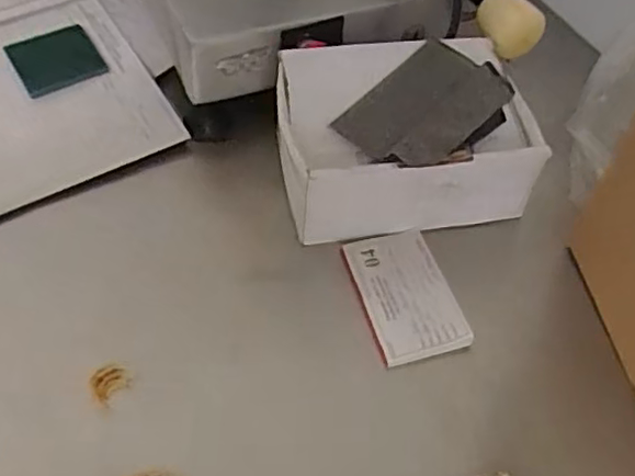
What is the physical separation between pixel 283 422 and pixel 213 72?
0.986 feet

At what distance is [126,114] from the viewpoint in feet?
2.053

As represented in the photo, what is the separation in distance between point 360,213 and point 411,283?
0.070 metres

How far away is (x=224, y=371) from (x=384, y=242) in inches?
6.46

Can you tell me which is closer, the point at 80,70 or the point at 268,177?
the point at 268,177

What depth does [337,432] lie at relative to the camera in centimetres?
48.9

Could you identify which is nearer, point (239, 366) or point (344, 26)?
point (239, 366)

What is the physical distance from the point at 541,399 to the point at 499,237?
0.157 metres

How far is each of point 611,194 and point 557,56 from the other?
0.740ft

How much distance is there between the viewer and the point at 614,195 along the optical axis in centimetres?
52.5

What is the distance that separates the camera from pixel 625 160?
0.507m

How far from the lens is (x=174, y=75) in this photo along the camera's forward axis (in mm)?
677

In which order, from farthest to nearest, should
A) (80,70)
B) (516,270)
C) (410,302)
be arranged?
(80,70)
(516,270)
(410,302)

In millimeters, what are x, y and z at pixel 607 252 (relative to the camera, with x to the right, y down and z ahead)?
(234, 12, 542)

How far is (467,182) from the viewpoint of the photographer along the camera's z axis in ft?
1.746

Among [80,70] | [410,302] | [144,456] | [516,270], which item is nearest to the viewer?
[144,456]

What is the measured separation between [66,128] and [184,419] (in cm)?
28.4

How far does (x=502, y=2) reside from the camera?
1.912 ft

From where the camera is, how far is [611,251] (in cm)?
53.8

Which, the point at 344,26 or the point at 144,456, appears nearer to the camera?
the point at 144,456

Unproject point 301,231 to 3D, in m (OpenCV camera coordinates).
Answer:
(-0.013, -0.005, 0.563)

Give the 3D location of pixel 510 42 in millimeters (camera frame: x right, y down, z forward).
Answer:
(172, -174, 593)

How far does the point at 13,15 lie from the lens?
27.68 inches
